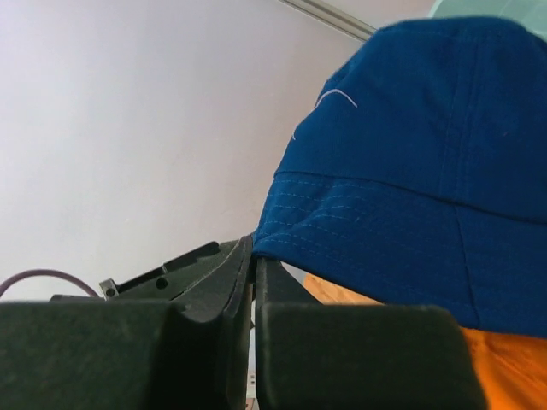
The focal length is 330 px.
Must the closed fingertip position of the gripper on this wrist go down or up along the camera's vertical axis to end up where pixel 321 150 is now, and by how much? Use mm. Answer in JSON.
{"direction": "up", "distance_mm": 46}

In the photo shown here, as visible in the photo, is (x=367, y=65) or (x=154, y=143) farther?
(x=154, y=143)

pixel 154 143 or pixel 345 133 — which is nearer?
pixel 345 133

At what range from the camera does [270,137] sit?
0.85m

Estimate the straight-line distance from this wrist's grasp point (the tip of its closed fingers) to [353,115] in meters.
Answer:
0.09

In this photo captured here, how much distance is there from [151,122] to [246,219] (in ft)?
1.10

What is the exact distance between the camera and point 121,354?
30 mm

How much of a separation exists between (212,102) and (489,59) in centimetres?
67.1

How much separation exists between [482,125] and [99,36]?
2.422ft

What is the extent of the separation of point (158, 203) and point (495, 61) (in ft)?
2.43

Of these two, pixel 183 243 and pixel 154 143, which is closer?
pixel 154 143

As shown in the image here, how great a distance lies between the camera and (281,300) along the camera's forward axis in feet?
0.26

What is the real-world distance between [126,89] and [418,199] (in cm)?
71.3

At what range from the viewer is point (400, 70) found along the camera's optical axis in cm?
18.0

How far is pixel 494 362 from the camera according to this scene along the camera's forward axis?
20.9 centimetres

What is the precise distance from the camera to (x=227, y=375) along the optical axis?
2.50 inches

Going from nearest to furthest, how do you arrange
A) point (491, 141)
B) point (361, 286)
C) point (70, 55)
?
point (361, 286), point (491, 141), point (70, 55)

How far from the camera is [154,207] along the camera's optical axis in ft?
2.62

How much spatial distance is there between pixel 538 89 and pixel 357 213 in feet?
0.40

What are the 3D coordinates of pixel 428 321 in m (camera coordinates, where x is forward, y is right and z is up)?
(0.032, 0.015, -0.012)

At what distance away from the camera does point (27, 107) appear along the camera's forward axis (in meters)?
0.66

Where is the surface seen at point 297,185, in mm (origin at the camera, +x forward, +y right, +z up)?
(163, 13, 8)

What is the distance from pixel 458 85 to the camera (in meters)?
0.17

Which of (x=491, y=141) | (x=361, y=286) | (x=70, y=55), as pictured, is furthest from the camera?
(x=70, y=55)

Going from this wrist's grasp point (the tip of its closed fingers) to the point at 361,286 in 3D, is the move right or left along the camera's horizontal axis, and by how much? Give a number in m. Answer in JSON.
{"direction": "right", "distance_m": 0.042}

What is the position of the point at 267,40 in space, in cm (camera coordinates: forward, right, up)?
(78.0, -0.7, 38.2)

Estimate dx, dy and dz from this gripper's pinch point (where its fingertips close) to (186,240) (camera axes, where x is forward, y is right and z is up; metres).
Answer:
(0.698, -0.208, -0.077)
